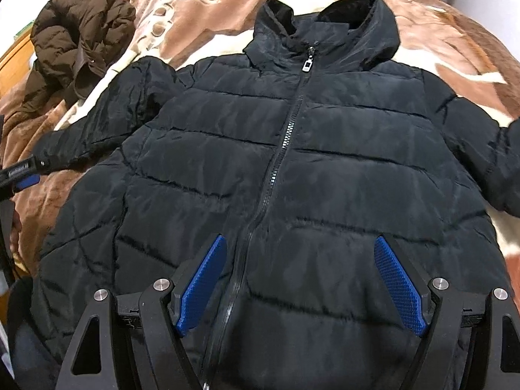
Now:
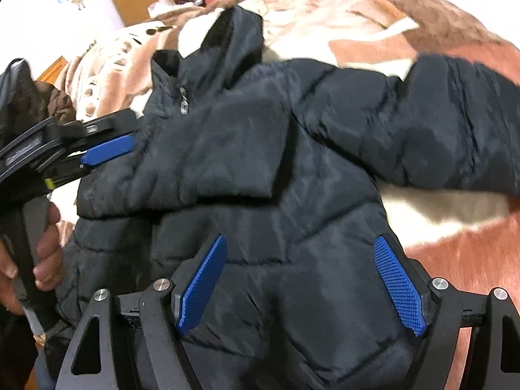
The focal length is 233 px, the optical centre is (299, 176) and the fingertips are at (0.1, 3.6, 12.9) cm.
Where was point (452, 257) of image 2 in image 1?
[515, 269]
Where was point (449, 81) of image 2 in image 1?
out of view
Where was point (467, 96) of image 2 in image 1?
out of view
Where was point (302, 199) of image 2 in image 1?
[445, 195]
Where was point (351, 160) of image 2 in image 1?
[473, 176]
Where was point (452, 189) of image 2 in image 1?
out of view
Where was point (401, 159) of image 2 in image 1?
[509, 189]
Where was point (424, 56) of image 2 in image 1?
out of view
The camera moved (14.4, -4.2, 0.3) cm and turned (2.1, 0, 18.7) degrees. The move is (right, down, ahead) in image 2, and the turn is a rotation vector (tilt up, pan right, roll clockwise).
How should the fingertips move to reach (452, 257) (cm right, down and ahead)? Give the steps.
Same point in image 1: (515, 269)
Lens distortion: too large to triangulate
Estimated depth ≈ 15.8 cm
Right of the camera ≈ 13.1 cm
Down from the camera ≈ 6.9 cm
Offset = (right, down, depth) - fingertips = (13.1, 6.9, 15.8) - (0.1, 3.6, 12.9) = (13.0, 3.3, 2.9) cm
Between the fingers? no
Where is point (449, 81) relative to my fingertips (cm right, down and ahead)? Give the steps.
Same point in image 1: out of view, so can't triangulate
Estimated depth ≈ 17.2 cm
Right of the camera ≈ 14.1 cm
Down from the camera ≈ -8.9 cm
Offset = (right, down, depth) - fingertips = (14.1, -8.9, 17.2) - (0.1, 3.6, 12.9) = (14.0, -12.5, 4.3) cm
Between the fingers? no
